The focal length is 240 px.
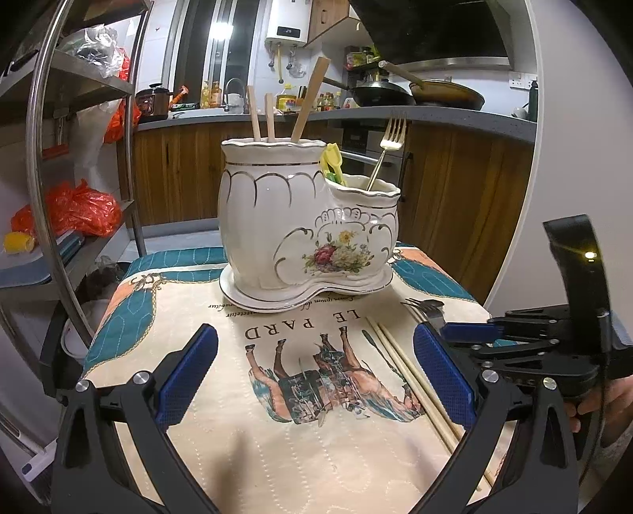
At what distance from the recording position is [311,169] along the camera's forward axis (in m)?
0.169

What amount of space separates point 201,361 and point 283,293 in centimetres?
12.3

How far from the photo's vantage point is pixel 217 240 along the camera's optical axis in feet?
4.826

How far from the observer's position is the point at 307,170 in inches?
6.57

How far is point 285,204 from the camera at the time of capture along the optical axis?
164 millimetres

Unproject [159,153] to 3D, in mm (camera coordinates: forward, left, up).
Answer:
(1188, 960, 660)

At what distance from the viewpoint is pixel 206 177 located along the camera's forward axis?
1396 millimetres

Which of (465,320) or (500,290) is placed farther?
(500,290)

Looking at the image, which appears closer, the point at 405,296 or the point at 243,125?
the point at 405,296

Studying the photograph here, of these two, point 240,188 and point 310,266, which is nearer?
point 240,188

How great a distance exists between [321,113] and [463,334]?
3.770 feet

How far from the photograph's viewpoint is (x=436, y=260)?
58.7 centimetres

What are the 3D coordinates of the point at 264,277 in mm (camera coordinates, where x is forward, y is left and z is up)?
(194, 40, -15)

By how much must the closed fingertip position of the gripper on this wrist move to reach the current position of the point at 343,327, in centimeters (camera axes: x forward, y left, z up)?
(8.7, -2.8, -2.8)

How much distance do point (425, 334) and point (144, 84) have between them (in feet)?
7.178

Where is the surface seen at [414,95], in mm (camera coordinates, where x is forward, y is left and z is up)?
(753, -401, 654)

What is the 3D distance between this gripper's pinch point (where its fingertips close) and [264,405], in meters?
0.073

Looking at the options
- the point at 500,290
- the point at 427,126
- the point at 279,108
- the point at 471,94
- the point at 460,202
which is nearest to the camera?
the point at 500,290

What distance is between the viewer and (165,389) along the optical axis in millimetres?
61

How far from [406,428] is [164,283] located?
26.6 centimetres

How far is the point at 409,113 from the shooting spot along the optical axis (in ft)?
1.787

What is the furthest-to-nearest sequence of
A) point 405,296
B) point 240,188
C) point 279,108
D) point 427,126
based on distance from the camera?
1. point 279,108
2. point 427,126
3. point 405,296
4. point 240,188

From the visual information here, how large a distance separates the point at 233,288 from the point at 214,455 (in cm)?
14.8

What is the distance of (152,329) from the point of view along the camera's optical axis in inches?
7.10

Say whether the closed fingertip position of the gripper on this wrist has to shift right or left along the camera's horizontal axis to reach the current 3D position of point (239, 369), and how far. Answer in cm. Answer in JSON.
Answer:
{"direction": "left", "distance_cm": 5.6}

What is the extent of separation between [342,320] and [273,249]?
3.95 inches

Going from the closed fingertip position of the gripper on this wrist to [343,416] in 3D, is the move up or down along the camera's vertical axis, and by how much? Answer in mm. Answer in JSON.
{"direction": "down", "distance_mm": 70}
